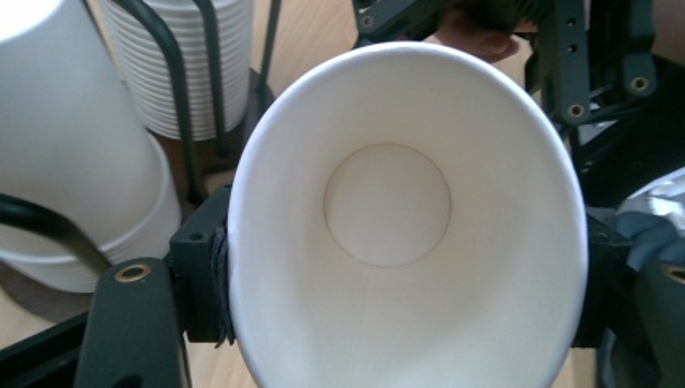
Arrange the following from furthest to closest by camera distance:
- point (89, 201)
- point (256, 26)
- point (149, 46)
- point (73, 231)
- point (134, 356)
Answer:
point (256, 26) > point (149, 46) > point (89, 201) > point (73, 231) > point (134, 356)

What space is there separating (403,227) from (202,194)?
0.137m

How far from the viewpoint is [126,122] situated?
0.128m

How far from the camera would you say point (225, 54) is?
0.186 m

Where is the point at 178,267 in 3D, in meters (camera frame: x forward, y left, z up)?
(0.069, 0.032, -0.014)

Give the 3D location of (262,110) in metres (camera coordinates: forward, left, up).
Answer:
(0.262, 0.060, 0.062)

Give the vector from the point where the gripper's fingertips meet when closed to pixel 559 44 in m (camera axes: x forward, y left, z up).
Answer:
(0.019, -0.072, 0.058)

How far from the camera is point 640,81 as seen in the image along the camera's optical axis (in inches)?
4.93

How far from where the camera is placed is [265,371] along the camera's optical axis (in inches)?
2.80

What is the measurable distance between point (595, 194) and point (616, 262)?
0.431 m

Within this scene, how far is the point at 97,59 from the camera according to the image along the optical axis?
0.107m

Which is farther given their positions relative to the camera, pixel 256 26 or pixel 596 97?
pixel 256 26

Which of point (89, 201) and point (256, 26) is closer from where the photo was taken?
point (89, 201)

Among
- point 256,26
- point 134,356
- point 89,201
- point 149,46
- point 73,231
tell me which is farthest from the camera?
point 256,26

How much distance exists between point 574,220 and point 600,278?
0.042ft

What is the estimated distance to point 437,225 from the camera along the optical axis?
12.3 centimetres

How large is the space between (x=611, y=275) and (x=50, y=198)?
0.153 m

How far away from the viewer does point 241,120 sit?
0.252m

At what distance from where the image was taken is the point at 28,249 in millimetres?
130

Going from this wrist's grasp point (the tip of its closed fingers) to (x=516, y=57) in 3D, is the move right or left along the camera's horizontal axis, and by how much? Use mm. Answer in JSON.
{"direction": "right", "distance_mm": 195}

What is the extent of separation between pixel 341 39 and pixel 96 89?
276 millimetres

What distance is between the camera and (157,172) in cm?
15.8

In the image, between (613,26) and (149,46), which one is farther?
(149,46)

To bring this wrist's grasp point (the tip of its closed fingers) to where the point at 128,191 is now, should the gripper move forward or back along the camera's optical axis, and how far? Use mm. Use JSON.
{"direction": "forward", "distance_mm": 26}

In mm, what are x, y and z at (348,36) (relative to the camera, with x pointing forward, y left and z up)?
(349, -5, 157)

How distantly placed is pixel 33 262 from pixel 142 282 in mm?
111

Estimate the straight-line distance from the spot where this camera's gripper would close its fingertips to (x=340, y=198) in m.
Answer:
0.023
